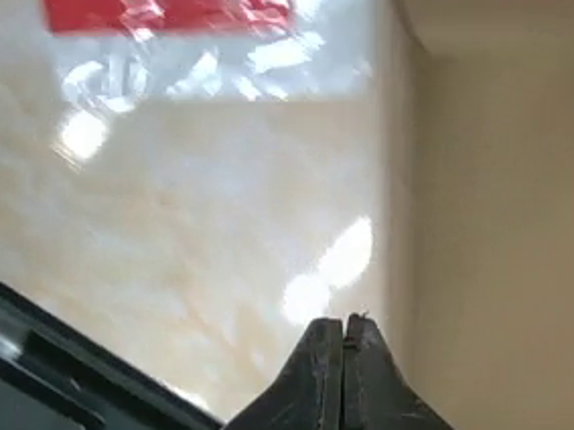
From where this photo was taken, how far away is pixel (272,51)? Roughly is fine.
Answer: 27 cm
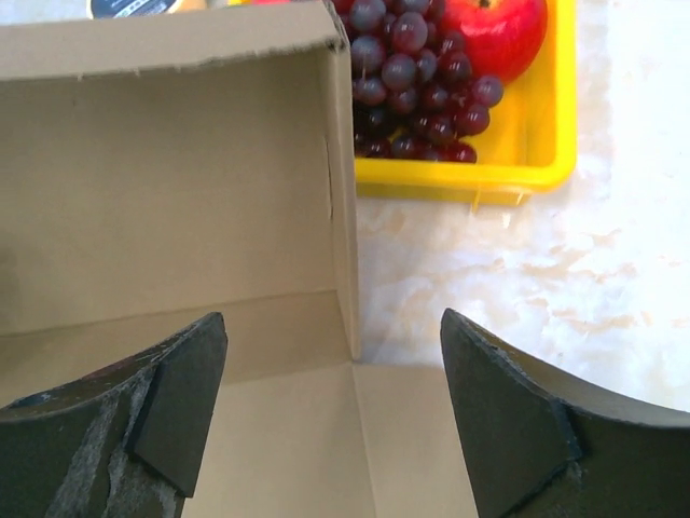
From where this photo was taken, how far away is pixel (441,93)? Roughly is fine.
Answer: 26 cm
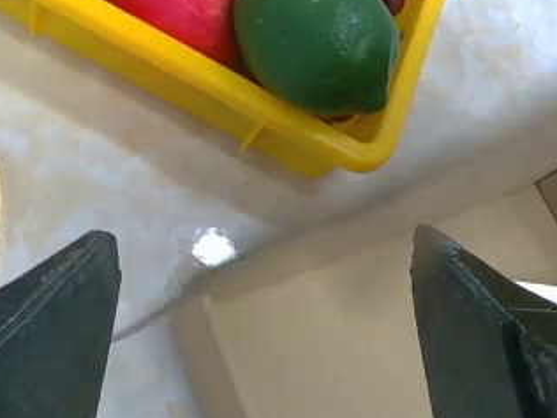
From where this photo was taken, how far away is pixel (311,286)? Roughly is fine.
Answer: 37 cm
